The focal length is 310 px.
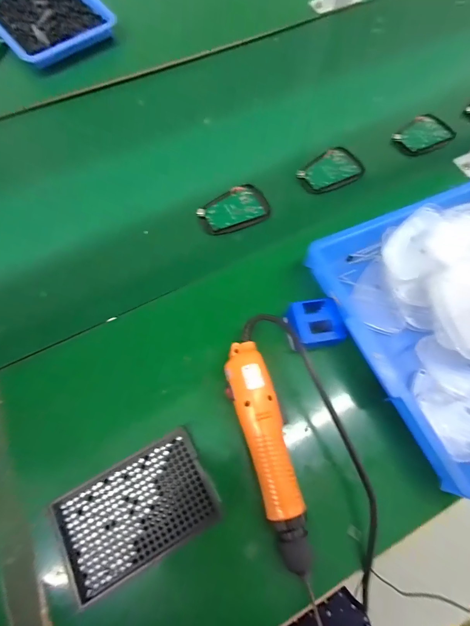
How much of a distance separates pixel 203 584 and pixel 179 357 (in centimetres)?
28.1

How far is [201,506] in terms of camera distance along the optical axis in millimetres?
282

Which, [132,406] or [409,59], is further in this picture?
[409,59]

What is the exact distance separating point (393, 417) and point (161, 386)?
1.009 ft

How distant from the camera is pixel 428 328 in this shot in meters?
0.347

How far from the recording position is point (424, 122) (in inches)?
19.64

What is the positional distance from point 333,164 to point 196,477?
1.520 feet

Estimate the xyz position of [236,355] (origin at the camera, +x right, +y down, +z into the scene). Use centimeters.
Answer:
(0.1, 4.5, 32.2)

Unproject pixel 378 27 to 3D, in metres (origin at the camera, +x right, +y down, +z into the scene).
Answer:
(0.276, -0.548, 0.609)

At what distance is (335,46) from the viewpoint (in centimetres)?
60.6

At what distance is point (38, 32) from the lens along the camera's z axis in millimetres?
543

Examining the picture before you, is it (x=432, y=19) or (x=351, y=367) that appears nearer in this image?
(x=351, y=367)

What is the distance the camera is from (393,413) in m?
0.335

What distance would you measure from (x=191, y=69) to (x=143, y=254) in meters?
0.320

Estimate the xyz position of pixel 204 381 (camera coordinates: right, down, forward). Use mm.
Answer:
(-51, 112, 496)

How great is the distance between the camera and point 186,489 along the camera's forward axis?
28.7cm

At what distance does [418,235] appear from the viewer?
14.44 inches

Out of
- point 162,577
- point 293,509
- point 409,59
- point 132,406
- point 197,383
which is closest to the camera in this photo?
point 293,509

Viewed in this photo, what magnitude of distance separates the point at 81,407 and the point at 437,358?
1.360 ft

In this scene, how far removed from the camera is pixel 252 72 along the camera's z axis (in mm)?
564

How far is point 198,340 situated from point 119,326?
0.440ft

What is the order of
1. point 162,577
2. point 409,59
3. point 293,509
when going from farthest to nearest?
point 409,59
point 162,577
point 293,509

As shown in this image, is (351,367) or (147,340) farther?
(147,340)
